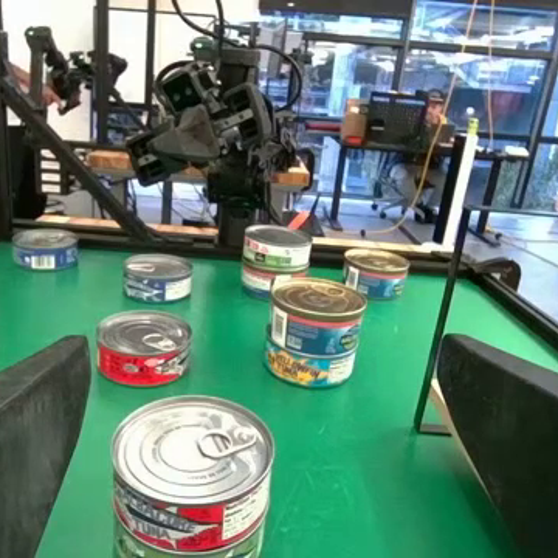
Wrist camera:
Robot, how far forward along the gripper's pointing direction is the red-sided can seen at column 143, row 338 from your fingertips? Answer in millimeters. 300 mm
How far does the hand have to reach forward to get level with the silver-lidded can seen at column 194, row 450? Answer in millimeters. 122 mm
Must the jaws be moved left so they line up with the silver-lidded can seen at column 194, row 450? yes
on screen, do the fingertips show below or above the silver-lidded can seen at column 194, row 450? above
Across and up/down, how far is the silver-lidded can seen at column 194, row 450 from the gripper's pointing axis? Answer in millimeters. 26 mm left / 126 mm down
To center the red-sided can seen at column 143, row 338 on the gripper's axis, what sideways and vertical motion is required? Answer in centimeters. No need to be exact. 8 cm left / 15 cm down
